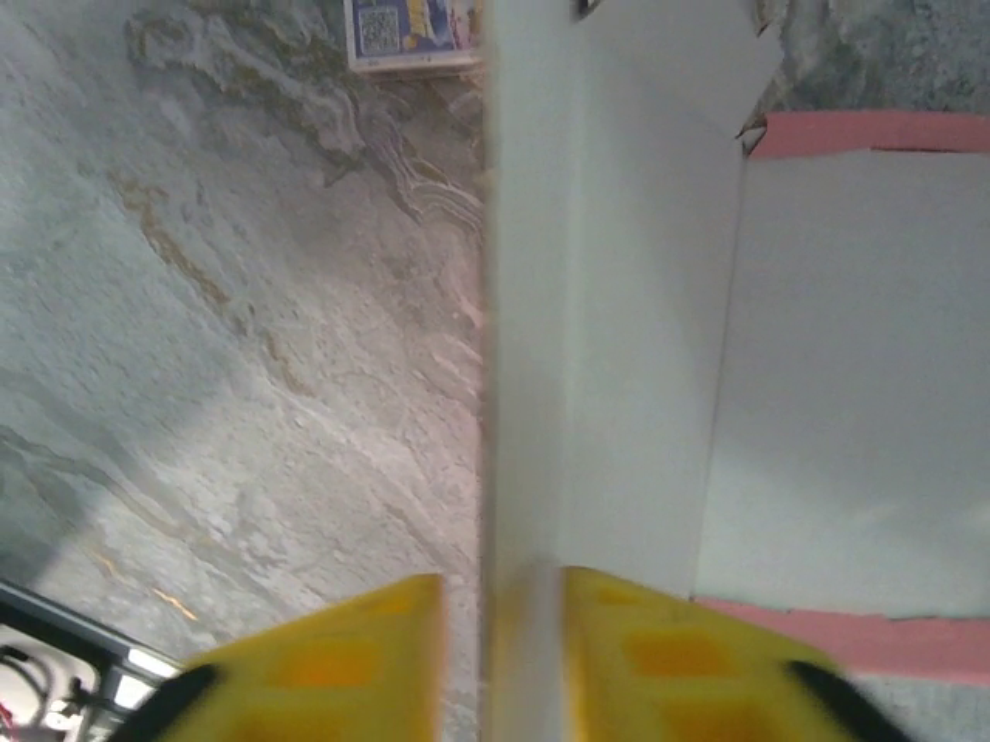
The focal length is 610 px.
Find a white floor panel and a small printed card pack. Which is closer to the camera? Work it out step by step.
White floor panel: pixel (843, 387), depth ~ 23.9 cm
Small printed card pack: pixel (410, 33), depth ~ 20.9 cm
Comparison: 20.9 < 23.9
Answer: small printed card pack
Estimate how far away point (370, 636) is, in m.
0.072
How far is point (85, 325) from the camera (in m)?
0.270
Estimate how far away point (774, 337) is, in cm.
23.7
